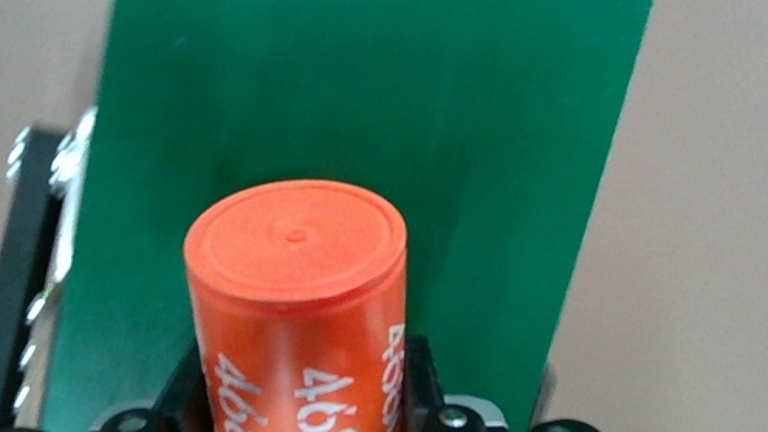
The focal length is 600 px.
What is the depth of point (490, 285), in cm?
18.0
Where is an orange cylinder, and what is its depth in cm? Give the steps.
Position in the image: (293, 262)
Opposite edges: (198, 342), (403, 342)
Span in pixels = 403 - 198 = 205 px
Actual span ≈ 4.2 cm
Depth = focal length × actual span / span in pixels = 600 × 4.2 / 205 = 12.3 cm
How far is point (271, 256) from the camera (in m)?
0.12
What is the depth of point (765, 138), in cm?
27.2
